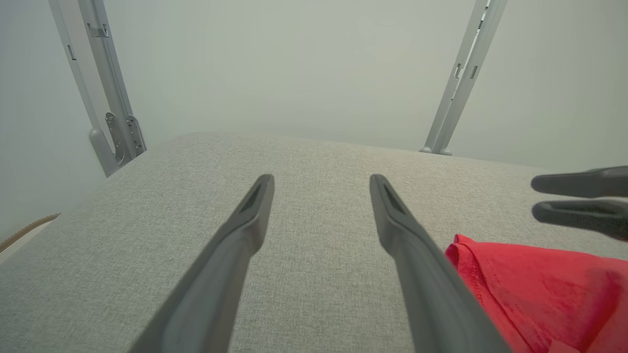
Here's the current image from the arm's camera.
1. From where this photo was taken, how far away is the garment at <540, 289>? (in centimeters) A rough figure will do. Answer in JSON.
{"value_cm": 18}
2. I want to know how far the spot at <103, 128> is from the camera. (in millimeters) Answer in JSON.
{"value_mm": 691}
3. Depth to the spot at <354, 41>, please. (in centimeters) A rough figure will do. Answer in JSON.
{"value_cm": 64}
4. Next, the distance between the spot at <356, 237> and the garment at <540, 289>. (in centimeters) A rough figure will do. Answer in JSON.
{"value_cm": 15}
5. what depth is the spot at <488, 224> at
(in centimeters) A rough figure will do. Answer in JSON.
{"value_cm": 28}
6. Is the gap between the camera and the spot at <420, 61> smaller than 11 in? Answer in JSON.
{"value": false}
